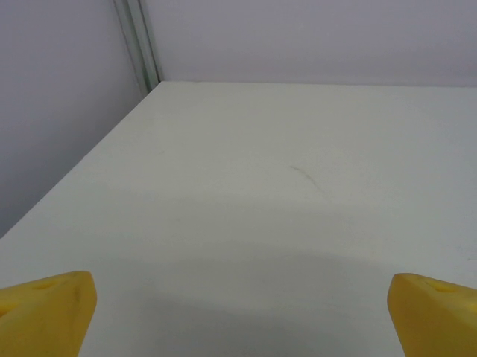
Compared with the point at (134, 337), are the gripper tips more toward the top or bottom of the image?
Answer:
top
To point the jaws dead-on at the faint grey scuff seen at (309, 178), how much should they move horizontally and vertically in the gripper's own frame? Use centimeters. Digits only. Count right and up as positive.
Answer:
[6.2, -4.5]
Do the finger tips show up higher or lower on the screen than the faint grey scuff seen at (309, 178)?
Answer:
lower
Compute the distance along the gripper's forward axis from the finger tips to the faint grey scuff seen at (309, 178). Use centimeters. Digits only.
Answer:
17.0
